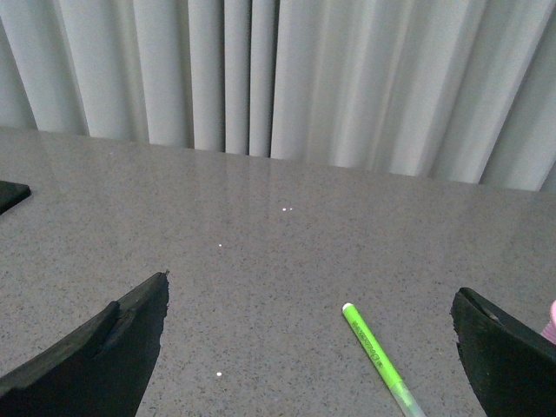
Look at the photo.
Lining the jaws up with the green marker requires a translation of 4 inches to the right and 9 inches down.
